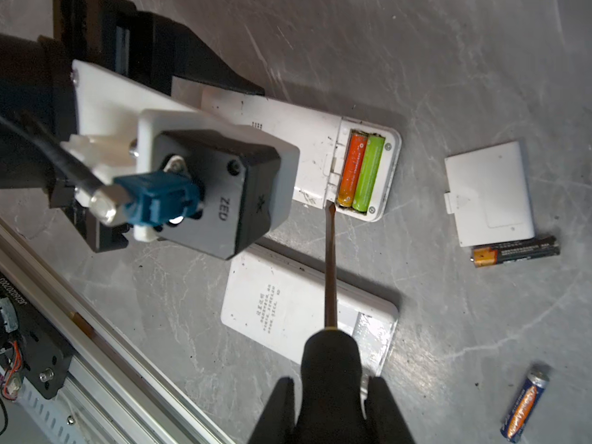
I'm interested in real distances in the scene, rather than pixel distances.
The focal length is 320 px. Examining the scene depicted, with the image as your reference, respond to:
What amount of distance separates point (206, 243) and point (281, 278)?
0.419 ft

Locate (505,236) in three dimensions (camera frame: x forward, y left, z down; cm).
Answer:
(16.7, -11.7, 0.7)

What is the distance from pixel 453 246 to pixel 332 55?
13.5 cm

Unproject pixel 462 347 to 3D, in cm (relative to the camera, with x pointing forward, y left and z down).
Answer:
(19.1, -10.4, 7.3)

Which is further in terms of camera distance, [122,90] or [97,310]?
[97,310]

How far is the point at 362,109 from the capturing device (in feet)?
0.645

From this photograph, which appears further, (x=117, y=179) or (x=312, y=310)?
(x=312, y=310)

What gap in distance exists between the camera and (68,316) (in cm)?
37.1

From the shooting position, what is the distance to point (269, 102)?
20.2 cm

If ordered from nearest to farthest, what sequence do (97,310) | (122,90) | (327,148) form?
(122,90) < (327,148) < (97,310)

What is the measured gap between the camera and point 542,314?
0.556ft

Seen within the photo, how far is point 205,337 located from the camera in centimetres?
28.2

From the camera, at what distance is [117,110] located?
0.124 m

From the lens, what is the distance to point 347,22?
0.193 m

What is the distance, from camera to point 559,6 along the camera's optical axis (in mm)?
146

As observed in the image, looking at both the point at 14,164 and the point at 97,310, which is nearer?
the point at 14,164

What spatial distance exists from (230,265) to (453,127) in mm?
185

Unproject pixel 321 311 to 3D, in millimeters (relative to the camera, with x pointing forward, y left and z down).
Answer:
(212, -18, 55)

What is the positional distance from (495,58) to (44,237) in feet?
1.382

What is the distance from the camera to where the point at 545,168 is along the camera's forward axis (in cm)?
15.8

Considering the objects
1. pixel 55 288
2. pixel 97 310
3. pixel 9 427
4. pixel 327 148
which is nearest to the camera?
pixel 327 148

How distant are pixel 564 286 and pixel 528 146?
0.075m

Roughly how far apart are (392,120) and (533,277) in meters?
0.118
